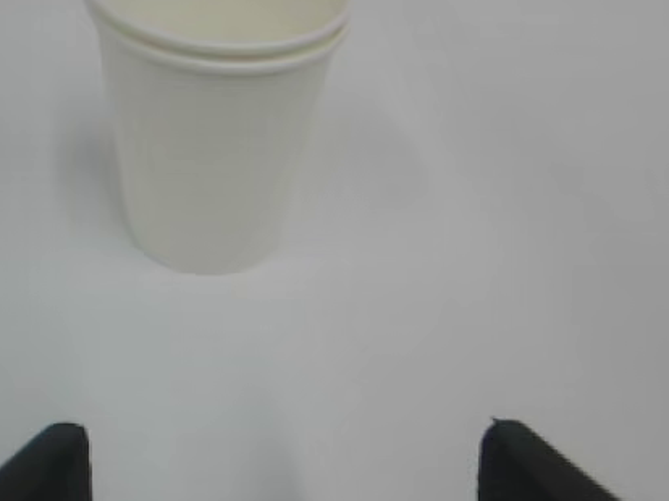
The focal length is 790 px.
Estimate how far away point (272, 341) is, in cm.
24.1
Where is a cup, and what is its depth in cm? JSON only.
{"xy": [217, 96], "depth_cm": 20.4}
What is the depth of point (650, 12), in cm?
43.2
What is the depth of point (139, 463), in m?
0.206
